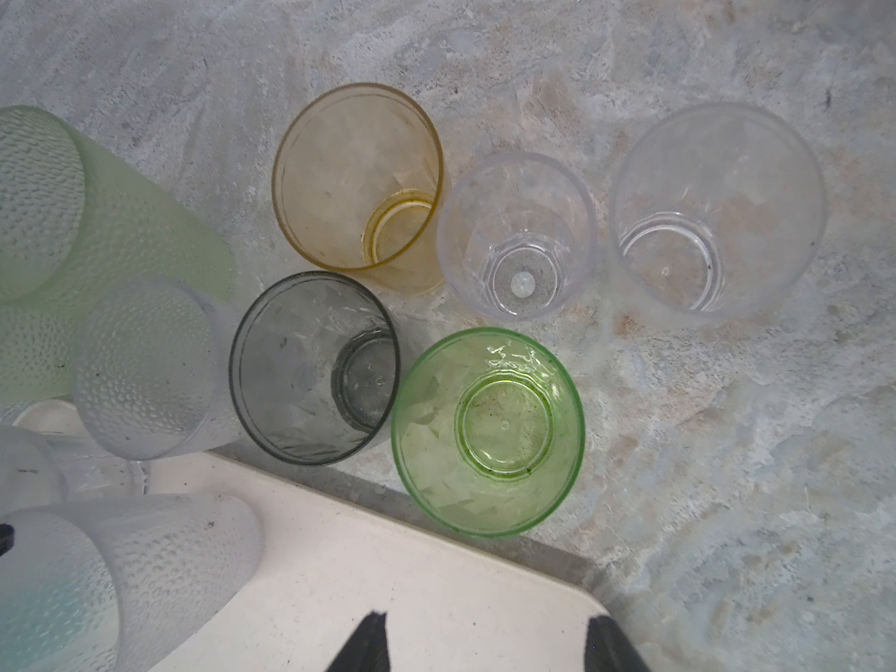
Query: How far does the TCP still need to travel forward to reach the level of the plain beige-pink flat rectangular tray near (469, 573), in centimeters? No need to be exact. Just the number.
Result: 11
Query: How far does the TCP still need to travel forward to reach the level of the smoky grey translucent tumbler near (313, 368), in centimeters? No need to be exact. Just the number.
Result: 15
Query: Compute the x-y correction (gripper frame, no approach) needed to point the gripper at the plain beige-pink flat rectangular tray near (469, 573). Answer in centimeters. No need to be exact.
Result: left 1, down 11
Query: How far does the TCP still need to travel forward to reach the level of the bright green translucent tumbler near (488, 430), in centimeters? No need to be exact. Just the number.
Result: 15
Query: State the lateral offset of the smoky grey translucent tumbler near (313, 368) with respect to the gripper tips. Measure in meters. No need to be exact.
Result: left 0.09
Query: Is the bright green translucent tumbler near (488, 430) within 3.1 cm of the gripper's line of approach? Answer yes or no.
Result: no
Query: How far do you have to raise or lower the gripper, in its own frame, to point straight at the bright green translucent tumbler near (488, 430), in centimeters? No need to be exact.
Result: down 4
